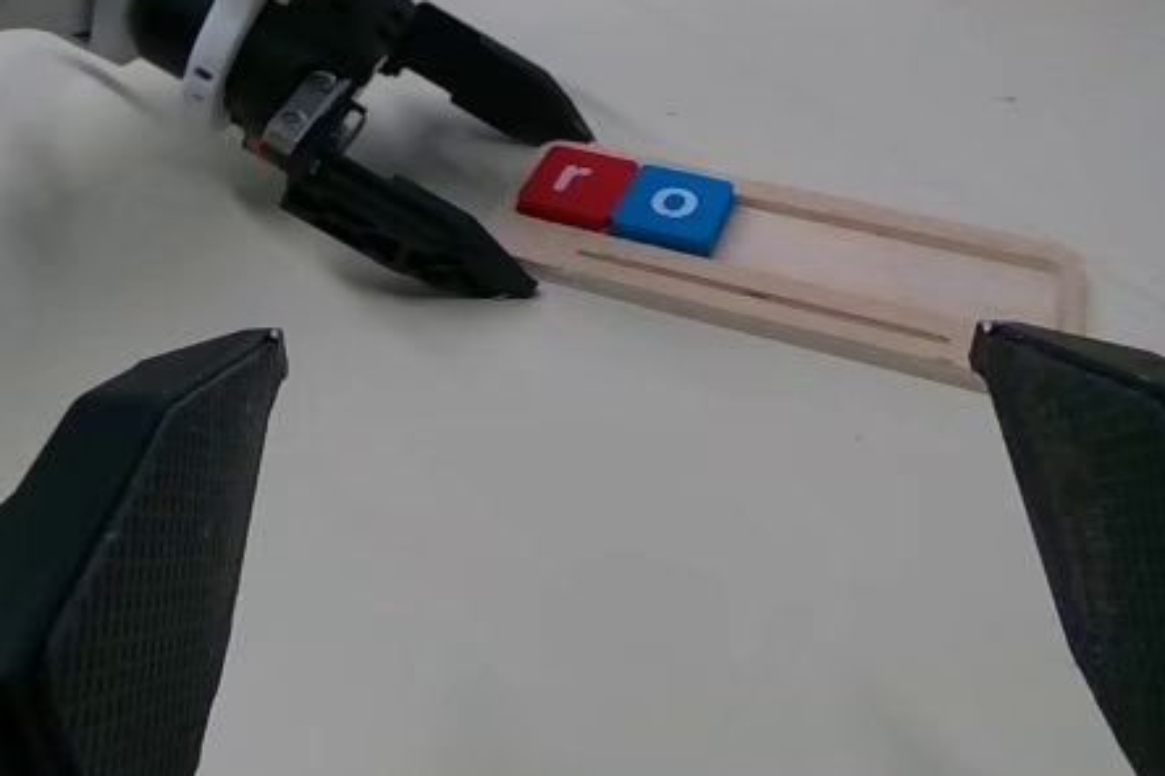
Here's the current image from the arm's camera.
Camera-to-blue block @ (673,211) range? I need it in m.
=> The camera is separated from the blue block @ (673,211) by 0.319 metres.
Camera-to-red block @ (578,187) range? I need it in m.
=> The camera is separated from the red block @ (578,187) by 0.330 metres.
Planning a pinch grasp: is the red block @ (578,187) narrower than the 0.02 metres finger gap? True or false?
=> false
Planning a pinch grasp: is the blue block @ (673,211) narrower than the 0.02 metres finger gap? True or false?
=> false
